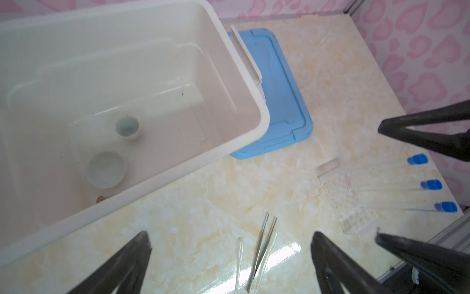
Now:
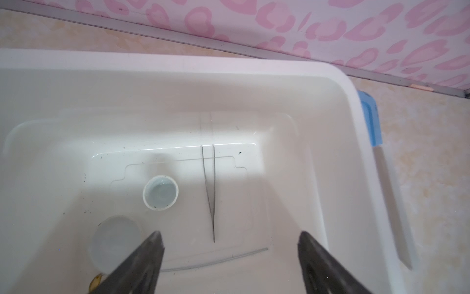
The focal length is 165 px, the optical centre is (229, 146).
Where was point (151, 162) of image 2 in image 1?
[117, 117]
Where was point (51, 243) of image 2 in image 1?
[58, 170]
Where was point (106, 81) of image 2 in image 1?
[60, 31]
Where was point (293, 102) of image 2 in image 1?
[186, 28]
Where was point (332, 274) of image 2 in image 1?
on the gripper
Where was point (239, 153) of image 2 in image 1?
[182, 94]
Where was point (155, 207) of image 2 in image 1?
[127, 136]
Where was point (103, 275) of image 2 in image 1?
[106, 198]
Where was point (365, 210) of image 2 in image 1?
[230, 60]
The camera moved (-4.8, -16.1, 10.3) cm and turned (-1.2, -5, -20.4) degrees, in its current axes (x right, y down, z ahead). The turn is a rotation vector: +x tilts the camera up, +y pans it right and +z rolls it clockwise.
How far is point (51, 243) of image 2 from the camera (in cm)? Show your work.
In image 1: (58, 170)
Lens distortion: small, but non-square pixels can throw off triangulation
Estimated depth ≈ 17.9 cm
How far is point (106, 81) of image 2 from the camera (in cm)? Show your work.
In image 1: (60, 31)
Lens distortion: small, but non-square pixels can throw off triangulation
Estimated depth ≈ 11.9 cm
